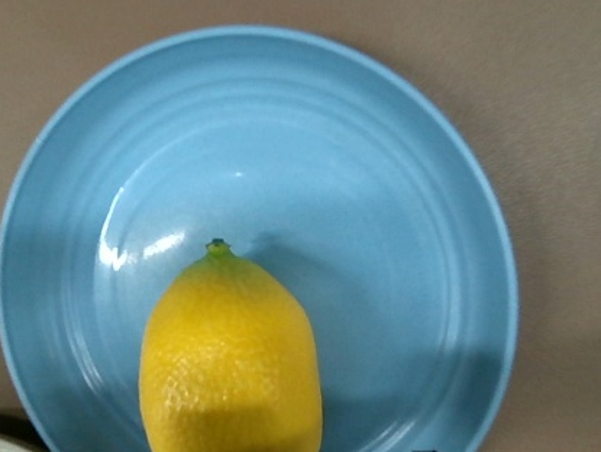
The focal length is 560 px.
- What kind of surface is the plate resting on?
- It is resting on a plain brownish surface.
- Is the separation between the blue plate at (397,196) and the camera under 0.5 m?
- Yes.
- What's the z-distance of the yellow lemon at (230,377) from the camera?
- 0.164 m.
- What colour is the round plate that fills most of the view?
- Light blue
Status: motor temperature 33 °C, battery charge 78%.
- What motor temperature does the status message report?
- The reported motor temperature is 33 °C.
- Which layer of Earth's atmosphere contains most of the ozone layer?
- Most of the ozone layer is in the stratosphere.
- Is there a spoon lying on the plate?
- No, there isn't
